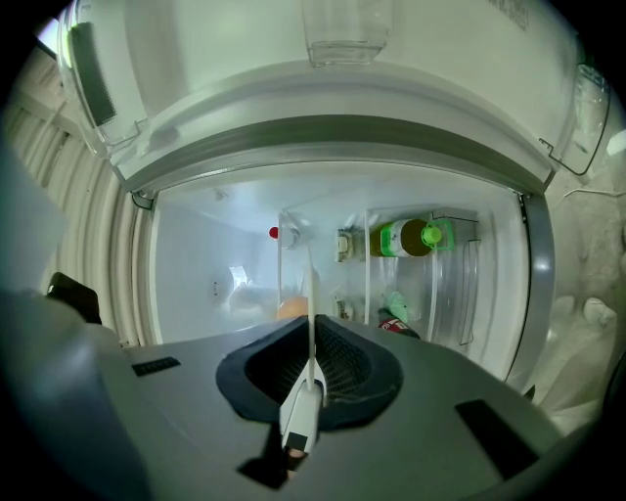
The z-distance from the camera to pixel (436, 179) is 17.4 cm.
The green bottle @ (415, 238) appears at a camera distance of 28.9 cm.
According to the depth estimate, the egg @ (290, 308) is 13.9 cm from the camera.
